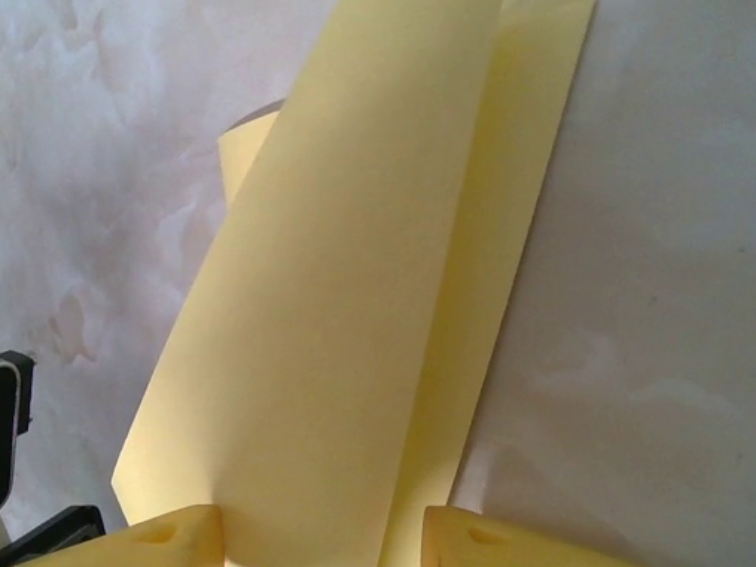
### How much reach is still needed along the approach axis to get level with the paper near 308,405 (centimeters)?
0.9 cm

